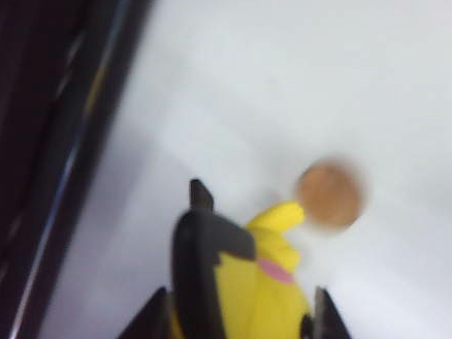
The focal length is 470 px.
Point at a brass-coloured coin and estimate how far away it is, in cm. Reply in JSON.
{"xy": [332, 192], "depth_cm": 13.3}
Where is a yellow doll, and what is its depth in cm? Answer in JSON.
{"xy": [257, 280], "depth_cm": 8.6}
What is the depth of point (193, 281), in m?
0.069
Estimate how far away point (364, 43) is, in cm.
13.1
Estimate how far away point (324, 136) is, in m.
0.134
